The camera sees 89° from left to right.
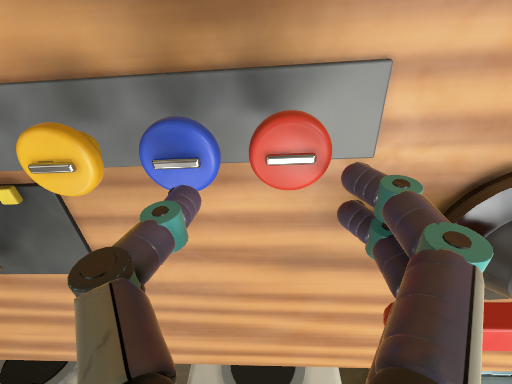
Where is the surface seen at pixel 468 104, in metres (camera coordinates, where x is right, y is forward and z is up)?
(0.150, 0.183, 0.062)

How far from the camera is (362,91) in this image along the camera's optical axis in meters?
0.177

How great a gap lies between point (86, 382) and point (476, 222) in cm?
26.7

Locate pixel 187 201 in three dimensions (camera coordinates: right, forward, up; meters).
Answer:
(-0.029, 0.109, -0.004)

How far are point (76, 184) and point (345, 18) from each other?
0.621 feet

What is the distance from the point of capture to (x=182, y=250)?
276 mm

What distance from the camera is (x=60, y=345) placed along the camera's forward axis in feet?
1.323

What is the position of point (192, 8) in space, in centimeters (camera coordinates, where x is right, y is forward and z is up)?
(-3.9, 16.1, 11.4)

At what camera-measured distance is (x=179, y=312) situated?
0.339 m

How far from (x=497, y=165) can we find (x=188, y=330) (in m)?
0.390

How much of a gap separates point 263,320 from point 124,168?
0.831 feet

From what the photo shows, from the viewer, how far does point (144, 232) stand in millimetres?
90

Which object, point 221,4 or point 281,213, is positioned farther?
point 281,213

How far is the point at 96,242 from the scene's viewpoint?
276mm

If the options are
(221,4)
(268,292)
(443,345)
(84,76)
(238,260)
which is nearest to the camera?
(443,345)

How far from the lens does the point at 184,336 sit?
0.371 meters

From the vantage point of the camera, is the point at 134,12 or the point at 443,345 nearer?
the point at 443,345

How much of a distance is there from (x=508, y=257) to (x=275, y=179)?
205mm

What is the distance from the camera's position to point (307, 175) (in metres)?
0.140

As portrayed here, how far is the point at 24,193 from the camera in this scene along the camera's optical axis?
23.9 cm

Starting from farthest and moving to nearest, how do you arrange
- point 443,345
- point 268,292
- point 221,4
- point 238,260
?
point 268,292
point 238,260
point 221,4
point 443,345

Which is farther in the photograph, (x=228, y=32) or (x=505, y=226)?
(x=505, y=226)

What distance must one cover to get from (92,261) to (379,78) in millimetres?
188
